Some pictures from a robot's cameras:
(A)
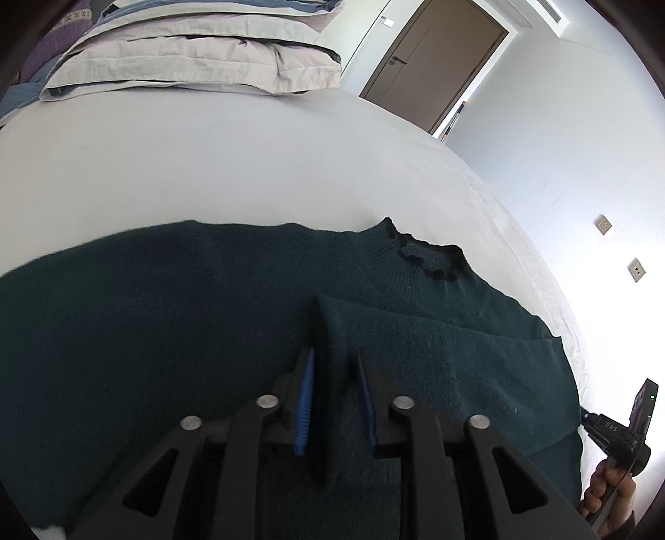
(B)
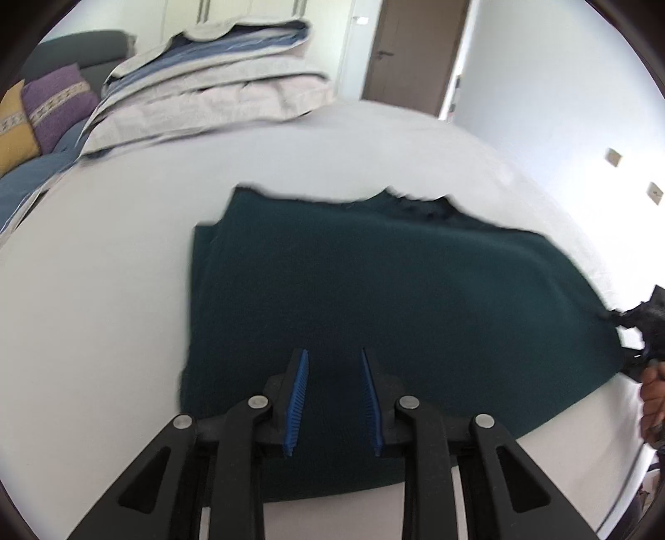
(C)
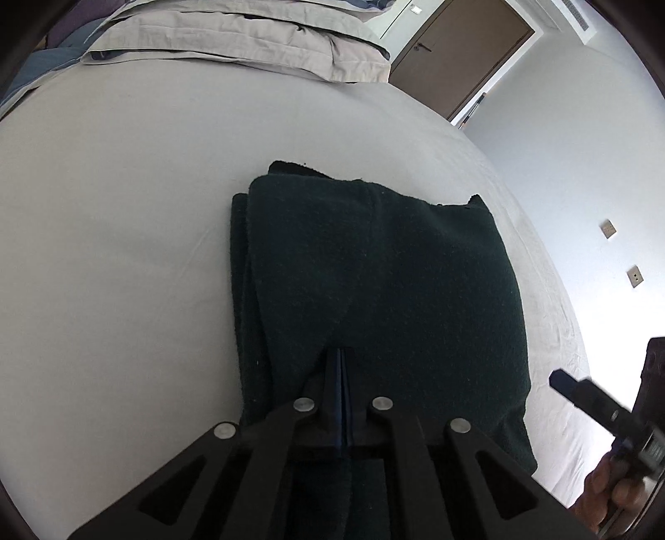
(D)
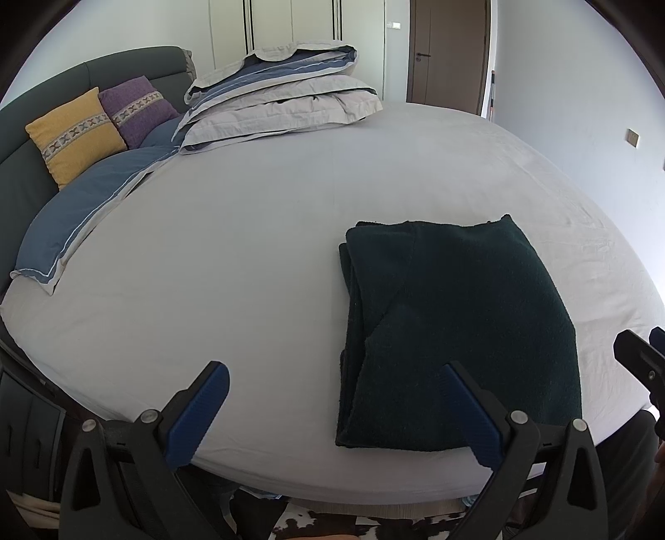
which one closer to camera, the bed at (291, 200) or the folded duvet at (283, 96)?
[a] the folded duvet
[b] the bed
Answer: [b]
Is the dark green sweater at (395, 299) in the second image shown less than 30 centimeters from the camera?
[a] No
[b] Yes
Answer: [b]
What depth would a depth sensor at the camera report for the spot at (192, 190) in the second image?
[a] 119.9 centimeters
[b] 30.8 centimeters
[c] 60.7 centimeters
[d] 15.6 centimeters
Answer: [b]
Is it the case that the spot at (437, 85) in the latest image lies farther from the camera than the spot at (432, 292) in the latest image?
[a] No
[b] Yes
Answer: [b]
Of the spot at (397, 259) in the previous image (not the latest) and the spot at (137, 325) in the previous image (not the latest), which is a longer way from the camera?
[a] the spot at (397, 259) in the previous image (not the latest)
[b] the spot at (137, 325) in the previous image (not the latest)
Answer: [a]
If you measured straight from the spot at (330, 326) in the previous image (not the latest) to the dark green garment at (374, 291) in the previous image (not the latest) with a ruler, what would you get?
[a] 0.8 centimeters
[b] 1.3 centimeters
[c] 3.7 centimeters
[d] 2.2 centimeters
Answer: [c]
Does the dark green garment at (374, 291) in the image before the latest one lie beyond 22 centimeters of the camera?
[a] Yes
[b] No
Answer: [b]
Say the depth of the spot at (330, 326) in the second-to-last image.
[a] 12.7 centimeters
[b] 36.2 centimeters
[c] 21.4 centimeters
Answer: [a]
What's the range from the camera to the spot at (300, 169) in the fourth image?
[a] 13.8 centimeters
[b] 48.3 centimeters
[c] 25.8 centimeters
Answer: [b]
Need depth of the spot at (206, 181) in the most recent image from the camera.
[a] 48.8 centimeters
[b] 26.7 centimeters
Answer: [a]
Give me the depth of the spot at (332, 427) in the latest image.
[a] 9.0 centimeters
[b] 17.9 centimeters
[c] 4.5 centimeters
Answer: [b]
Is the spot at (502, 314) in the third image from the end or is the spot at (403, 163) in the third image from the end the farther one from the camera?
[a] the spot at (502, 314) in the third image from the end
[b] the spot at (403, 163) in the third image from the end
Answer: [b]
